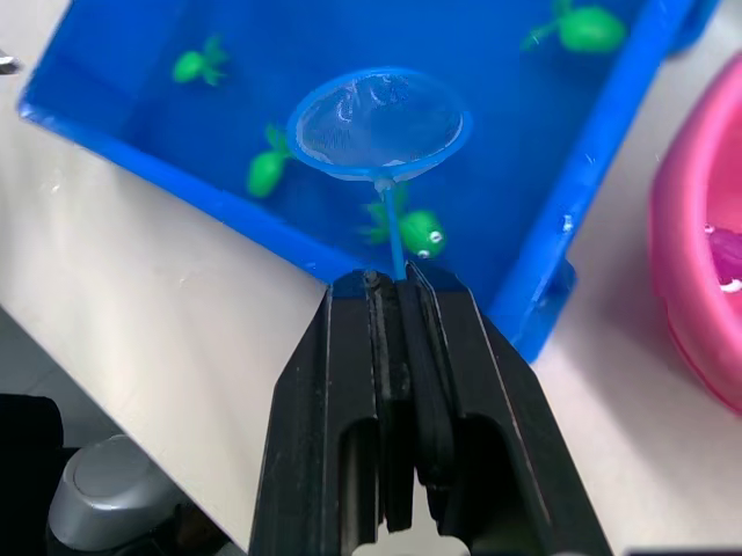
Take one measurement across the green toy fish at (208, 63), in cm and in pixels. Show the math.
True span ≈ 3.2 cm
Edges: (179, 81), (225, 54)
Span in pixels = sqrt((225 - 179)^2 + (81 - 54)^2) = 53 px
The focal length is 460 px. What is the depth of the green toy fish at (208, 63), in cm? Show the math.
Distance = focal length * true span / span in pixels = 460 * 3.2 / 53 = 27.8 cm
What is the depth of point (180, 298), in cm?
27.1
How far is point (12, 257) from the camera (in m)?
0.341
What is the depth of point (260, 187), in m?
0.226
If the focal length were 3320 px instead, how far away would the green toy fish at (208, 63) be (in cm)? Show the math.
Distance = focal length * true span / span in pixels = 3320 * 3.2 / 53 = 200.5 cm
